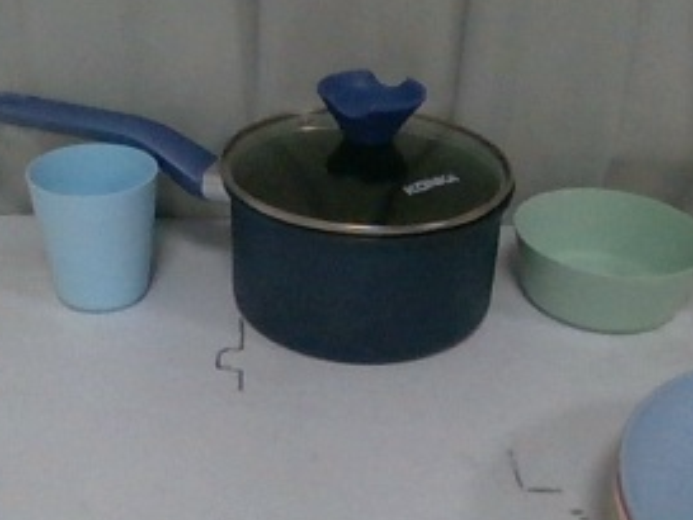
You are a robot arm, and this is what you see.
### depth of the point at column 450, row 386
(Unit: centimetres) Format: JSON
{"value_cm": 56.2}

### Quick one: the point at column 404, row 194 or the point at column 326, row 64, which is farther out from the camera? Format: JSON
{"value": "point at column 326, row 64"}

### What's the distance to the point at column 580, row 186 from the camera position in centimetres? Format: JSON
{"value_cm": 68.4}

